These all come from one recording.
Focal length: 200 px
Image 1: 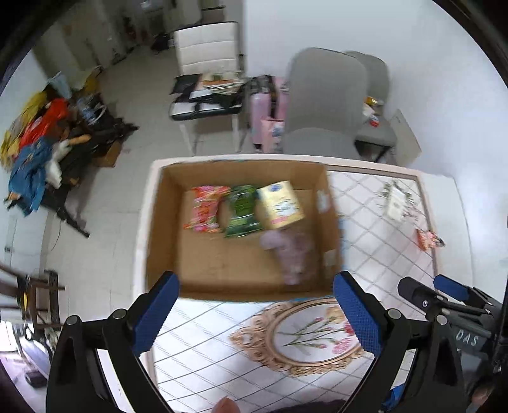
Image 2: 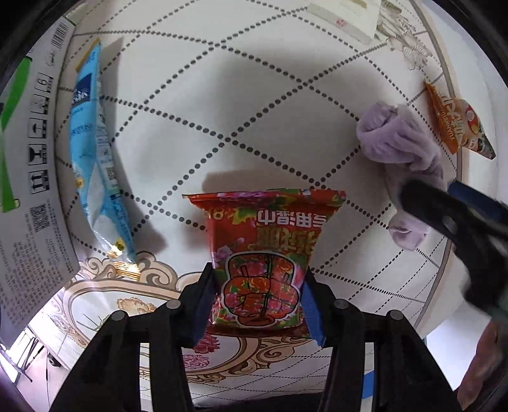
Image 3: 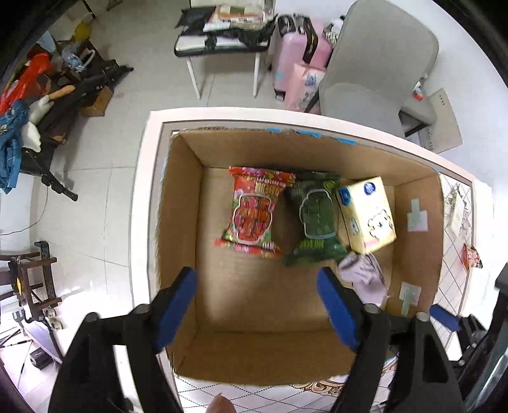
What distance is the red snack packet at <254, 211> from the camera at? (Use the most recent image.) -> Approximately 23.3 cm.
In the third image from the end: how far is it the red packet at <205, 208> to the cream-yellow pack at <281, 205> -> Approximately 16.1 cm.
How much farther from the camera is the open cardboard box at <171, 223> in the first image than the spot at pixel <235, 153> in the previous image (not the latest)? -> 30.3 cm.
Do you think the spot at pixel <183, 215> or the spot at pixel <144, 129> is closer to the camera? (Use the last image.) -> The spot at pixel <183, 215>.
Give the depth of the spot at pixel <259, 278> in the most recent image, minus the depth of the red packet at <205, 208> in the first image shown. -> -14.9 cm.
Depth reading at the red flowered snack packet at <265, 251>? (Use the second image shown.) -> Approximately 9.1 cm.
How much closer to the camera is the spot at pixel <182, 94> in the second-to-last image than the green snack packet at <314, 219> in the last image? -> 13.6 cm.
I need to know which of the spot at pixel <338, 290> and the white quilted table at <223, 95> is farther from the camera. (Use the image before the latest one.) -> The spot at pixel <338, 290>.
